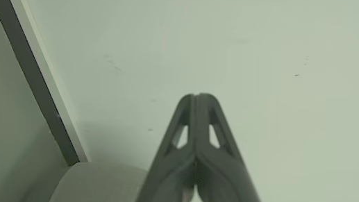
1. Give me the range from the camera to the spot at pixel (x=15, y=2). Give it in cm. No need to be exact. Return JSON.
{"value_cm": 62}
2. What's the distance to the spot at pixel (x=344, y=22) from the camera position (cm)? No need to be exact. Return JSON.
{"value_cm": 52}
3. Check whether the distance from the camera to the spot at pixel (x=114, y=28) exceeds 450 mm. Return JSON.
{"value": true}
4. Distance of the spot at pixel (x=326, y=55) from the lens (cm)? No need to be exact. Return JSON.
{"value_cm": 56}
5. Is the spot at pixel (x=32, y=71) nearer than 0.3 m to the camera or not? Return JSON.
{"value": false}
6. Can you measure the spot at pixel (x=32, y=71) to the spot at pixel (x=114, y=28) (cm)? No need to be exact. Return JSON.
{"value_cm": 21}
